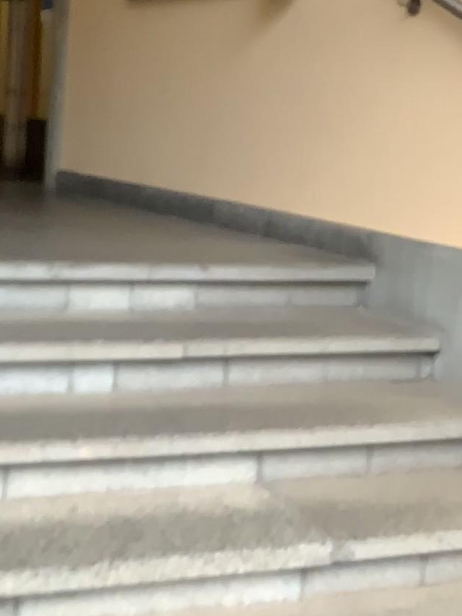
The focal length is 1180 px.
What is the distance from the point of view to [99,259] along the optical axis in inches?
130

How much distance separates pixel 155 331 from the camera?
10.3 feet

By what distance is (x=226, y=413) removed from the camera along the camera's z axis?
2.92 meters

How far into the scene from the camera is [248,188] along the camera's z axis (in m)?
4.17

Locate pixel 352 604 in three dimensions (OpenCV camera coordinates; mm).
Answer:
(248, 609, 2487)

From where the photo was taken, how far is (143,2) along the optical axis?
4.73m

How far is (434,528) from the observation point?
266 cm

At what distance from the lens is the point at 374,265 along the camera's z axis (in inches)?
138

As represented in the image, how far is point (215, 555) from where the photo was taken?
245cm

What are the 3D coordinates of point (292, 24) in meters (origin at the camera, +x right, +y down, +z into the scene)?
(0.21, -0.95, 3.92)

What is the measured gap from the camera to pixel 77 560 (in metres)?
2.33

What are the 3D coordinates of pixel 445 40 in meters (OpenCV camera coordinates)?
(0.60, -0.75, 3.30)
